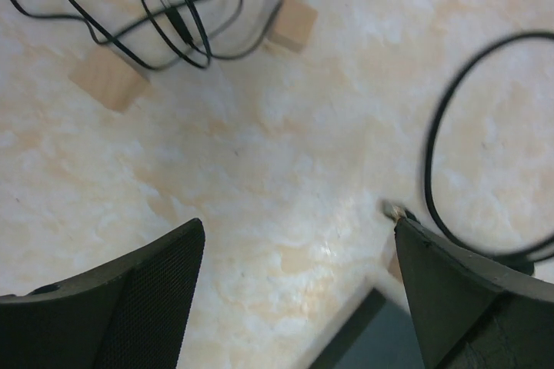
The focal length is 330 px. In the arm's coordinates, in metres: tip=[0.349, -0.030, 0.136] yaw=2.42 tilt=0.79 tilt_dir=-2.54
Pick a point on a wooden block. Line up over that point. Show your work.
Wooden block: at (103, 74)
Spot straight below the gripper: (263, 192)
Error right in the image ≈ -0.102 m
Error up in the image ≈ 0.081 m
Image right, in the arm's axes = (cos(yaw), sin(yaw)) = (cos(2.42), sin(2.42)) = (-0.751, 0.661)
Image up, in the arm's axes = (-sin(yaw), cos(yaw)) = (-0.661, -0.751)
Move = error right · image right + error up · image up = -0.102 · (-0.751, 0.661) + 0.081 · (-0.661, -0.751) = (0.023, -0.128) m
New position = tip + move = (0.349, -0.030) + (0.023, -0.128) = (0.372, -0.158) m
Length of the move = √(0.023² + (-0.128)²) = 0.130 m
Already lined up (within 0.02 m)? 0.130 ≥ 0.02, so no
